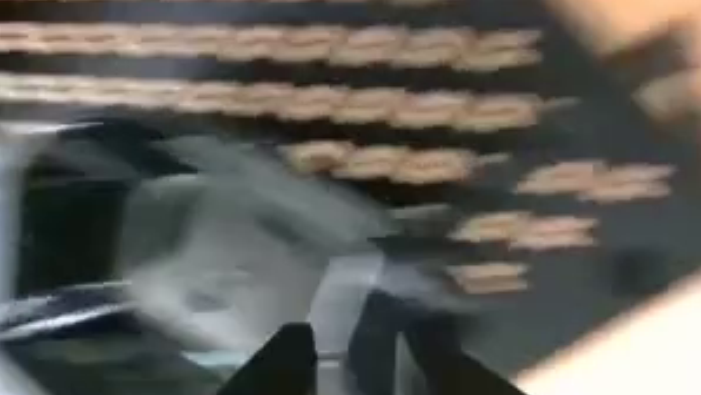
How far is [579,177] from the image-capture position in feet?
0.855

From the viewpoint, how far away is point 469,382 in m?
0.086

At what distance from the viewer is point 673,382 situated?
11.84 inches

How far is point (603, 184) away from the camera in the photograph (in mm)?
260
